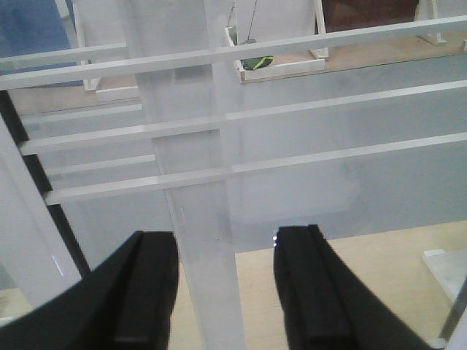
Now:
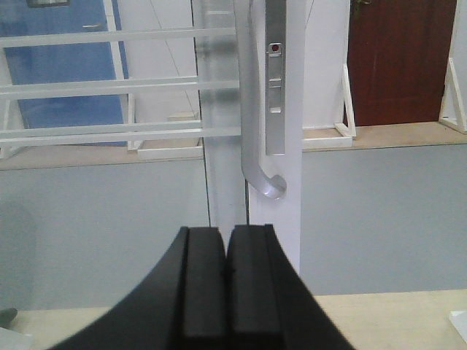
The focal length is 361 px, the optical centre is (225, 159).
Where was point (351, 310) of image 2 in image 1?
hidden
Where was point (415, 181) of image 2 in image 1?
[388, 106]
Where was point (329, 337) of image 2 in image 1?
on the gripper
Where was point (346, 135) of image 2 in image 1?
[318, 57]
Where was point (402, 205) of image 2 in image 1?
[376, 135]
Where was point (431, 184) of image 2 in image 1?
[404, 108]
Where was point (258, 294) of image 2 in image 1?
on the gripper
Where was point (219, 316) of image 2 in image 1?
on the gripper
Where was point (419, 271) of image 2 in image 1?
[393, 208]
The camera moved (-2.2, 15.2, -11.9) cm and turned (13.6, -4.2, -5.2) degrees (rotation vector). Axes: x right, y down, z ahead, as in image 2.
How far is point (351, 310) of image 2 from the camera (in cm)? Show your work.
Match in image 1: hidden, so can't triangulate
Depth by eye ≈ 124.8 cm
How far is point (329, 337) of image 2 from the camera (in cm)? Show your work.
Match in image 1: it moves with the camera, so can't triangulate
Depth by eye ≈ 6.9 cm
